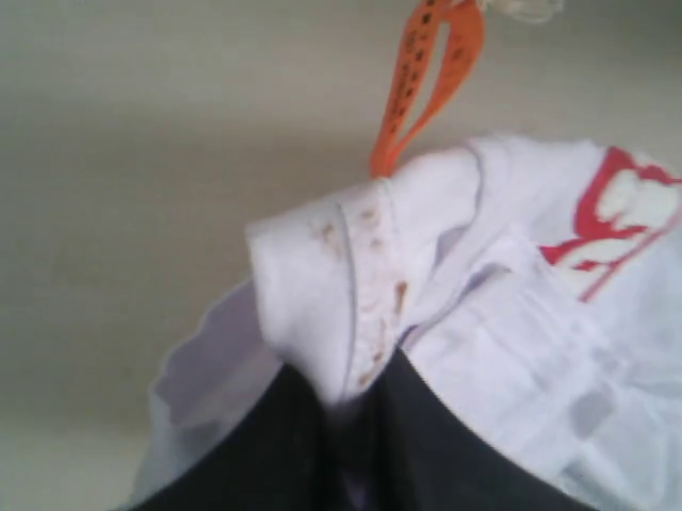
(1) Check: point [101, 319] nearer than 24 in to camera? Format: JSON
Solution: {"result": true}
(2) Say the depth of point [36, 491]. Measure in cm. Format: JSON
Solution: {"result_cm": 37.0}
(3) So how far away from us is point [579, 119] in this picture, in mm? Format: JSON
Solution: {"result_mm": 295}
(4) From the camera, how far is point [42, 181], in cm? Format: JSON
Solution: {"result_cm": 34.3}
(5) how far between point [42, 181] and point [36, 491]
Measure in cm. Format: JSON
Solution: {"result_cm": 21.7}
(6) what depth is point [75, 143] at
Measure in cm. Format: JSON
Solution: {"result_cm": 33.7}
